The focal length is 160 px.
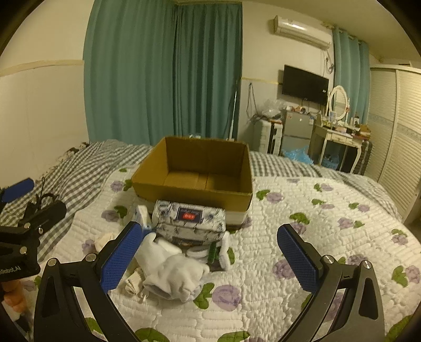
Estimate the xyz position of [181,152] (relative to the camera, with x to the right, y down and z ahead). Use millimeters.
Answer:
(-77, -63, 428)

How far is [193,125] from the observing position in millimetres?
2221

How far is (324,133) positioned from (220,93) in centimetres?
148.9

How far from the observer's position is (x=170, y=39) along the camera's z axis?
1.494m

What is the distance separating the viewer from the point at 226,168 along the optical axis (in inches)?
17.42

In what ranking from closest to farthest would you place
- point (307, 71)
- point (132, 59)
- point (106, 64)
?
point (106, 64)
point (132, 59)
point (307, 71)

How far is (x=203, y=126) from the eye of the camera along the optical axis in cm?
222.0

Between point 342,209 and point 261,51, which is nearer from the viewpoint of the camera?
point 342,209

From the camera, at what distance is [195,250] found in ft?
0.833

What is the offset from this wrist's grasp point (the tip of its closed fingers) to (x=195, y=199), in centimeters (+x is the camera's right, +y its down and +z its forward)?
(-2.6, 0.2, 14.1)

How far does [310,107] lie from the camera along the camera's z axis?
180.6cm

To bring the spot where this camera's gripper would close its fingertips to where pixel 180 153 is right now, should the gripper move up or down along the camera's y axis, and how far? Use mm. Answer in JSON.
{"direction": "up", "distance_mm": 98}

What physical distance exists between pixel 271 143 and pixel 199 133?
1016 millimetres

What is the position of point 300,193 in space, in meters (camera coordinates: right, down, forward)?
(0.248, 0.044, 0.391)

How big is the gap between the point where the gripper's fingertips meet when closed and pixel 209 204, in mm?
145

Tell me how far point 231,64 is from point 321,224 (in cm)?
222.6

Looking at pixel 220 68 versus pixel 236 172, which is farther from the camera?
pixel 220 68

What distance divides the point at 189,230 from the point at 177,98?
213.3 cm

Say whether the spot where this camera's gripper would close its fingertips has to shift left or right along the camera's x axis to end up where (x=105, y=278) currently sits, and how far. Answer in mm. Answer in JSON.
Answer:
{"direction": "left", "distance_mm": 49}

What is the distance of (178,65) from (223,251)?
7.479 feet

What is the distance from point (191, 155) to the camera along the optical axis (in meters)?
0.429

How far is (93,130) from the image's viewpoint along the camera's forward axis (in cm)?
74.3

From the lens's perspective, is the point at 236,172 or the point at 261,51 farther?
the point at 261,51

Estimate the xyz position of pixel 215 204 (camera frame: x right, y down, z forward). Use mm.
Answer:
(9, 47, 273)

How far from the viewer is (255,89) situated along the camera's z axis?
1.866 metres

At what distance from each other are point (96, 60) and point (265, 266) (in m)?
1.226

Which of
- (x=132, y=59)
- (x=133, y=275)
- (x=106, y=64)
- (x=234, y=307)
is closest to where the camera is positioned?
(x=234, y=307)
